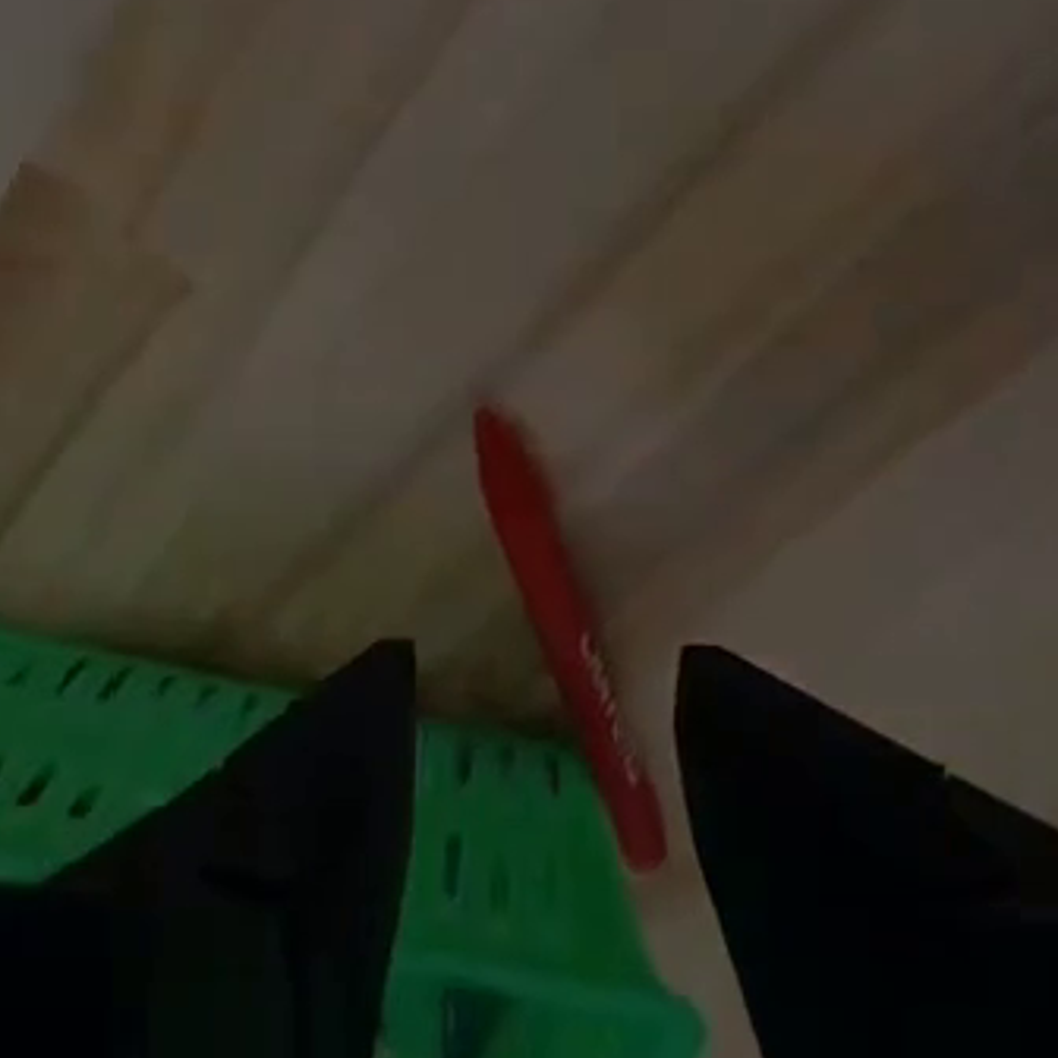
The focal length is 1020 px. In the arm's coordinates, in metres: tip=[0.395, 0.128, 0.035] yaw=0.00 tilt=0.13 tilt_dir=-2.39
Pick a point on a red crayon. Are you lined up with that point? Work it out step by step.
Red crayon: pixel (562, 628)
Spot straight below the gripper: (572, 521)
Error right in the image ~ -0.001 m
Error up in the image ~ -0.017 m
Image right, in the arm's axes = (cos(yaw), sin(yaw)) = (cos(0.00), sin(0.00)) = (1.000, 0.000)
Image up, in the arm's axes = (-sin(yaw), cos(yaw)) = (0.000, 1.000)
Move = error right * image right + error up * image up = -0.001 * (1.000, 0.000) + (-0.017) * (0.000, 1.000) = (-0.001, -0.017) m
Target = tip + move = (0.395, 0.128) + (-0.001, -0.017) = (0.394, 0.111) m
Distance to move = sqrt((-0.001)**2 + (-0.017)**2) = 0.017 m
Lined up (within 0.02 m)? 0.017 < 0.02, so yes
